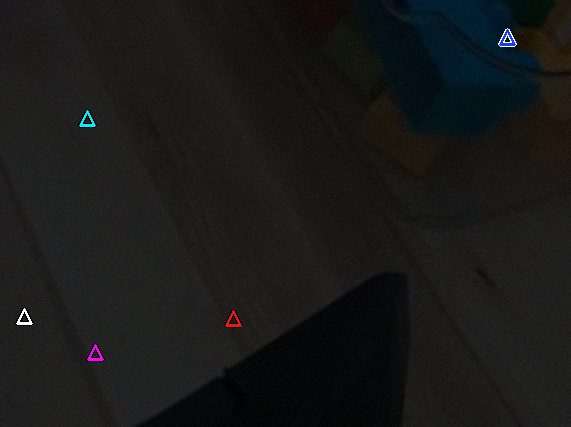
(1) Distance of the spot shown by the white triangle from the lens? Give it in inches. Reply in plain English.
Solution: Roughly 11.9 inches from the viewpoint.
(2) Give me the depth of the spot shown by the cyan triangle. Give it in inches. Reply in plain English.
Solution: Roughly 13.9 inches from the viewpoint.
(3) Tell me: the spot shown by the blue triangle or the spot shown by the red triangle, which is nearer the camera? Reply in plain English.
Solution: The spot shown by the red triangle is nearer.
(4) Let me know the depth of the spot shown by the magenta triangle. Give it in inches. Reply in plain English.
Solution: Looks like 11.8 inches.
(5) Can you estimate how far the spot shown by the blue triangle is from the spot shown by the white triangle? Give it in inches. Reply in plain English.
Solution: Looks like 8.5 inches.
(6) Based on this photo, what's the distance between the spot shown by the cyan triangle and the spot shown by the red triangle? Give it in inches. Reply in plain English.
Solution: The distance is about 4.0 inches.
